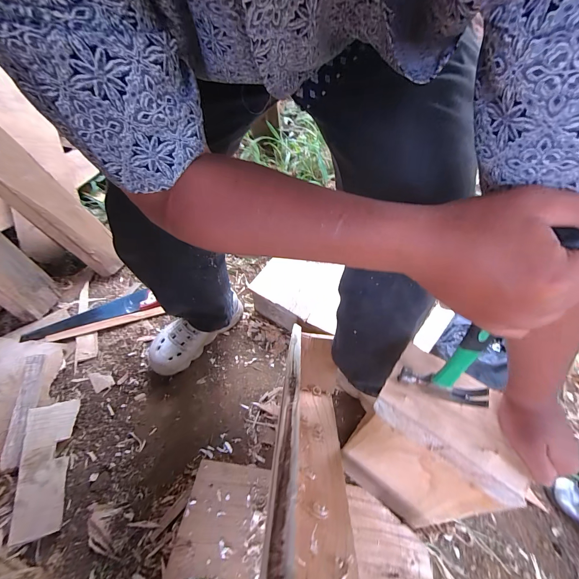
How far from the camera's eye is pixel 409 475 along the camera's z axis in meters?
0.41

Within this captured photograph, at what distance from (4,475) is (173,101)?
0.73 metres

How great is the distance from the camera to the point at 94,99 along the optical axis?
0.18m

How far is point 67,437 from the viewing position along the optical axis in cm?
58.2

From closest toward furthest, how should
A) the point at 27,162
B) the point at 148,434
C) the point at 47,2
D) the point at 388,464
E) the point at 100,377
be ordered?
the point at 47,2 → the point at 388,464 → the point at 148,434 → the point at 100,377 → the point at 27,162

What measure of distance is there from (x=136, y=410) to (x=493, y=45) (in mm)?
783

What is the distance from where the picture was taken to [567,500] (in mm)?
632

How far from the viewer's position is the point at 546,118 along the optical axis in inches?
6.25

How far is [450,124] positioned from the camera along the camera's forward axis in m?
0.33

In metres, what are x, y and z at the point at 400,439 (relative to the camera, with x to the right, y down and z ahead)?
(0.139, 0.190, 0.359)

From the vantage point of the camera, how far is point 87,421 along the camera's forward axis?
61.8 centimetres

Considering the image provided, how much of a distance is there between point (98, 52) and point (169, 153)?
64 mm

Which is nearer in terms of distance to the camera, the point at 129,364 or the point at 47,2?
the point at 47,2

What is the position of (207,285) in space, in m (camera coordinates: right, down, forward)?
(-0.162, -0.006, 0.561)

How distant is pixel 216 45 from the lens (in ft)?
0.67

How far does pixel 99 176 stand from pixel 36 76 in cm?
129.9

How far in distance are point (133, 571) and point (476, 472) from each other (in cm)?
56.9

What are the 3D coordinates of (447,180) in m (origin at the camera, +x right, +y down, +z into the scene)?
(0.187, -0.128, 0.342)

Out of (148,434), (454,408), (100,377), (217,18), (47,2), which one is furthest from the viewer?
(100,377)

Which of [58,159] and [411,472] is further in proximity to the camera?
[58,159]

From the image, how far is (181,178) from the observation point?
0.740ft

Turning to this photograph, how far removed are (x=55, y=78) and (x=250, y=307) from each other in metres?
0.70

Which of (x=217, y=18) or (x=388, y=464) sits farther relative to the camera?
(x=388, y=464)
